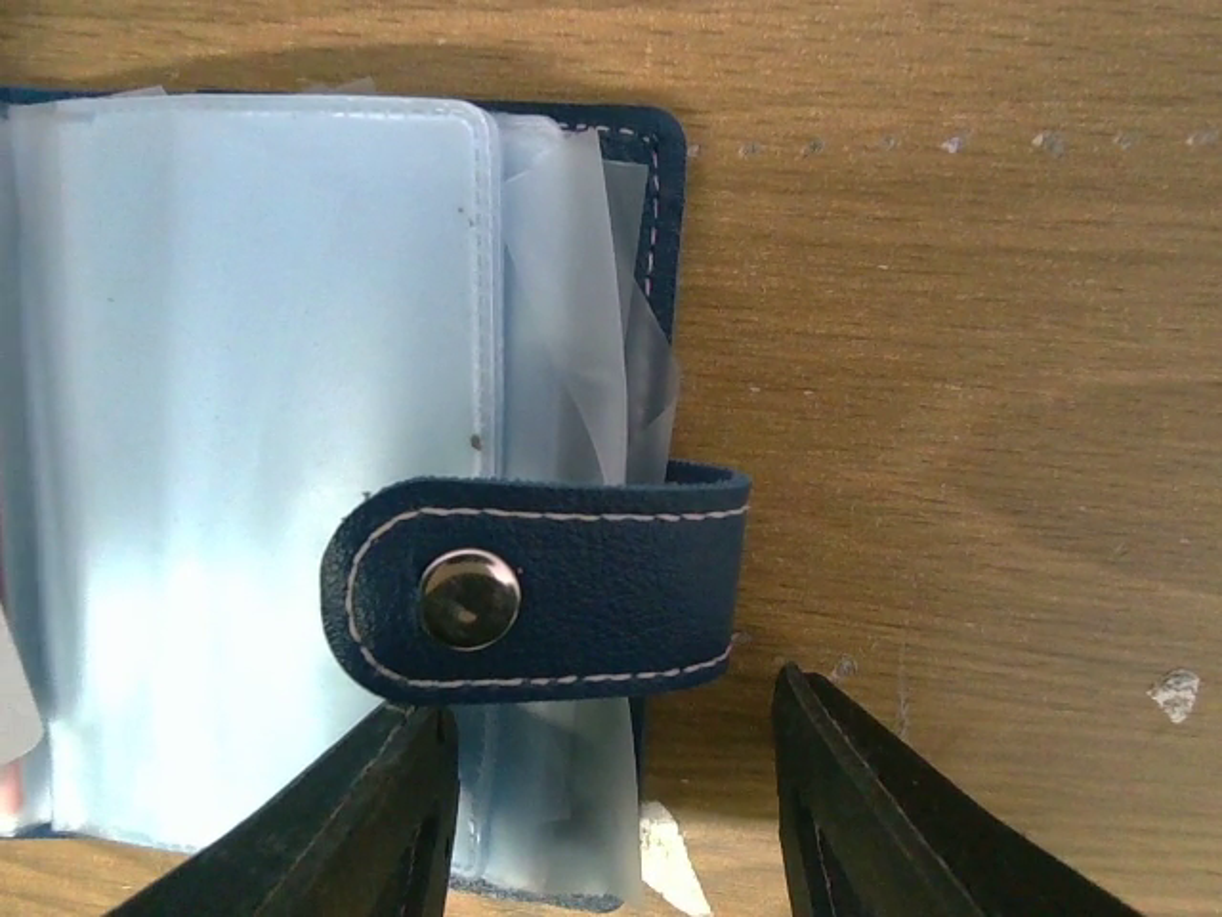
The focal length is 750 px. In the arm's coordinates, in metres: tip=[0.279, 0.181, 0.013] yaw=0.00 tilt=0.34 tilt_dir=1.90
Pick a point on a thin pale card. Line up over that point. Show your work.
Thin pale card: at (20, 711)
Where the gripper would land: (617, 718)
Offset right in the picture ≈ -0.075 m
Offset up in the picture ≈ 0.002 m
Picture right, in the arm's axes = (cos(yaw), sin(yaw)) = (cos(0.00), sin(0.00)) = (1.000, 0.000)
Picture up, in the arm's axes = (-sin(yaw), cos(yaw)) = (0.000, 1.000)
Move = offset right × picture right + offset up × picture up = -0.075 × (1.000, 0.000) + 0.002 × (0.000, 1.000) = (-0.075, 0.002) m
Target = tip + move = (0.279, 0.181) + (-0.075, 0.002) = (0.204, 0.183) m
Distance to move = √((-0.075)² + 0.002²) = 0.075 m
Already lined up (within 0.02 m)? 0.075 ≥ 0.02, so no
